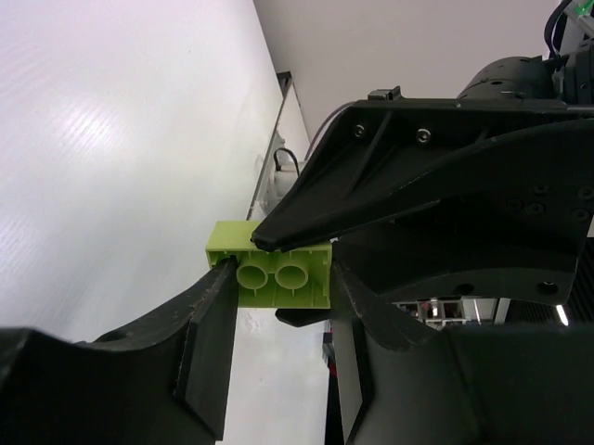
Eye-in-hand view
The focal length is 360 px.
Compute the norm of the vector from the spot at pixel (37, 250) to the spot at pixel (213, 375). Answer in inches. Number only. 8.5
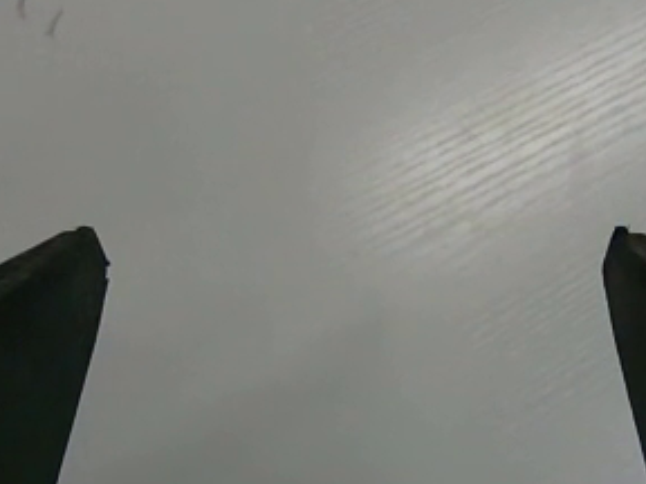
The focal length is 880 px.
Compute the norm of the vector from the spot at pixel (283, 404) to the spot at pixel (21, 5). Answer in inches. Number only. 7.9
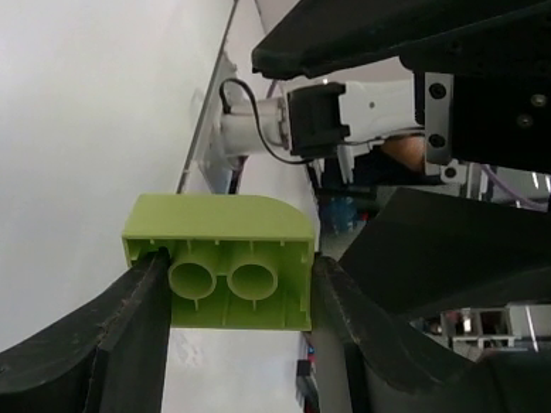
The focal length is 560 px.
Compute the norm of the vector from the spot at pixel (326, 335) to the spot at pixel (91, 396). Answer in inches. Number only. 1.4
